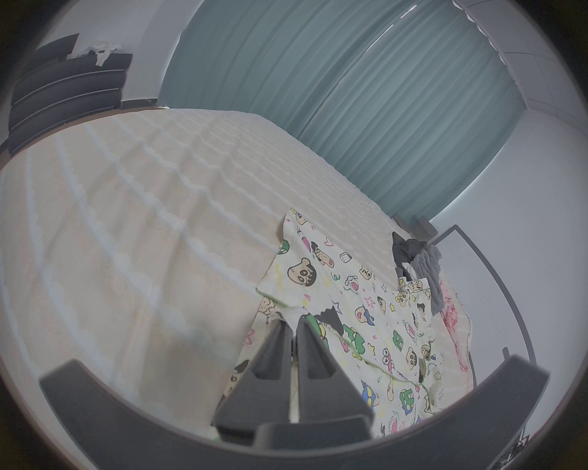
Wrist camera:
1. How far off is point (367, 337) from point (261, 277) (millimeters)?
~196 mm
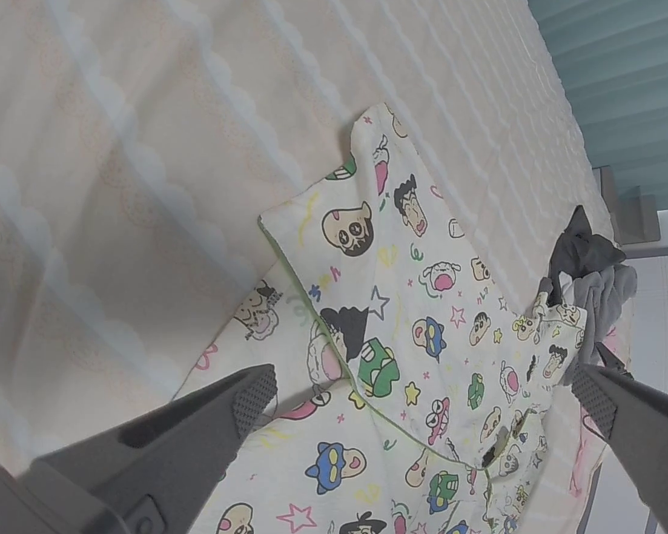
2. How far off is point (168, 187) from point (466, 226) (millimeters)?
~317 mm
